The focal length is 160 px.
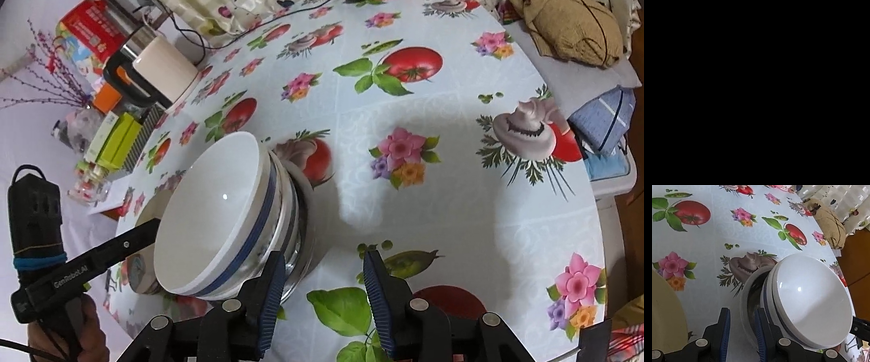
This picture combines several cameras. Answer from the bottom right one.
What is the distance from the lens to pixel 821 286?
0.586 ft

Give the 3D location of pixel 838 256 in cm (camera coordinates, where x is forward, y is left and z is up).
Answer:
(94.7, -52.3, 11.2)

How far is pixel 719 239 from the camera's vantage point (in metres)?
0.235

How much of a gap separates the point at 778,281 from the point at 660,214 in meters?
0.209

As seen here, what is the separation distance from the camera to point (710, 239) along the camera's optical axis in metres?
0.225

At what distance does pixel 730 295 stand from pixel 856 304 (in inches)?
40.65

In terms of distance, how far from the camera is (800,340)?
0.403ft

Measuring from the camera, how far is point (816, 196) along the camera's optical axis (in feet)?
2.482

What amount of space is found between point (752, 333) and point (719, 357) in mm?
88

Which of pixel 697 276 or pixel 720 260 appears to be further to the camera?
pixel 720 260

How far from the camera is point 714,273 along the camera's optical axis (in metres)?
0.202

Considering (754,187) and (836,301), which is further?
(754,187)

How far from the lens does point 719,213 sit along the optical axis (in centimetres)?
26.4

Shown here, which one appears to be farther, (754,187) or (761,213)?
(754,187)

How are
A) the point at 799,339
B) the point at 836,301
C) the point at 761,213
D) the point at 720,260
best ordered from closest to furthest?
the point at 799,339
the point at 836,301
the point at 720,260
the point at 761,213

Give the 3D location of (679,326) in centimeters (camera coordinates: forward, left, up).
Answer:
(12.2, 7.3, -4.9)

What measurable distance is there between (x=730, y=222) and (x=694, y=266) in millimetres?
117

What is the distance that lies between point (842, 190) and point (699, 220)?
878 millimetres

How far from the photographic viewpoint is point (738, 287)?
212 mm

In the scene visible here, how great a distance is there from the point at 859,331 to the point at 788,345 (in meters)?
0.148

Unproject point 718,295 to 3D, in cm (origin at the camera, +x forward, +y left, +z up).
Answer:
(19.1, 5.4, -2.8)

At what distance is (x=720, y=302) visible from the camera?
18.8 cm

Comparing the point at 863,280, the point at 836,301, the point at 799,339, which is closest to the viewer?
the point at 799,339
